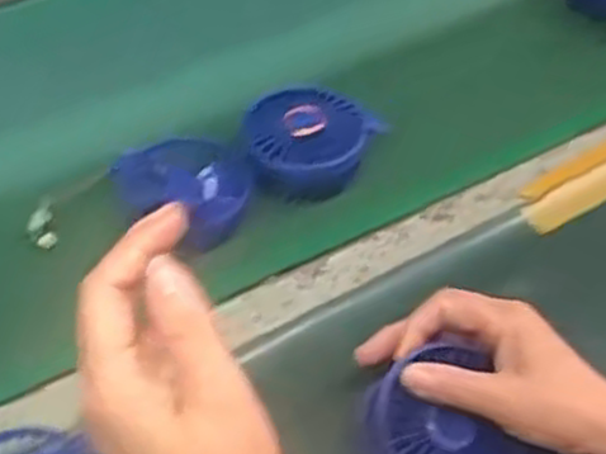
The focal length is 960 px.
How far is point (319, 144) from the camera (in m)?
0.673
